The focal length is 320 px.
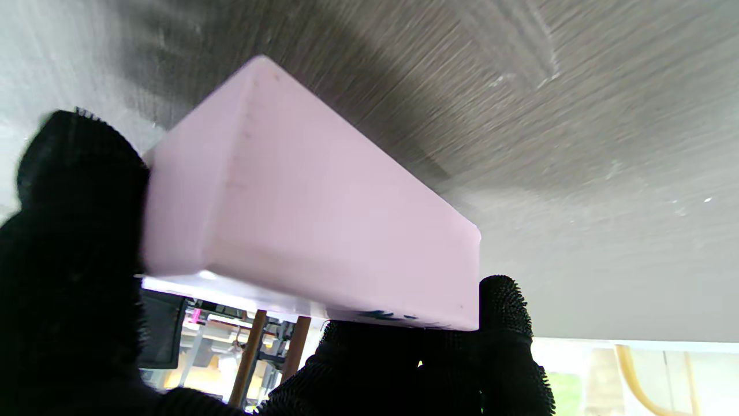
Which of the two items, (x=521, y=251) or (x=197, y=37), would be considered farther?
(x=521, y=251)

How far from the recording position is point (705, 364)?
33.8 centimetres

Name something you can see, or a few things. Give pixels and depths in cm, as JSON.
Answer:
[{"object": "box", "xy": [300, 214], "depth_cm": 5.5}]

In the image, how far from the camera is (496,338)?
105mm

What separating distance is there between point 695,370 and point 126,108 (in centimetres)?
55.8

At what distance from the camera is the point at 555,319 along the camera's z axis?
306 mm

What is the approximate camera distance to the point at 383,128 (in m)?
0.106

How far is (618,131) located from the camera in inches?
3.36

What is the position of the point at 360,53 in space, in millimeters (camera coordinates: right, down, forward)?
(0, -43, 81)

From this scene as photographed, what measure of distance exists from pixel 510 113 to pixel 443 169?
3.5cm

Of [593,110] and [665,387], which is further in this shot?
[665,387]

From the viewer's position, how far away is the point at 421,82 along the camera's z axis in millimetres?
86

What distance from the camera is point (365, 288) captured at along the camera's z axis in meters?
0.066

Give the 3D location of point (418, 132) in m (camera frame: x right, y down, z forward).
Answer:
(0.019, -0.029, 0.104)

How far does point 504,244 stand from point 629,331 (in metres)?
0.230

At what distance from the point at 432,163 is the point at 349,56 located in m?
0.051

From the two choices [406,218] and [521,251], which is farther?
[521,251]

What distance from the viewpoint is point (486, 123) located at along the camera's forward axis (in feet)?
0.307
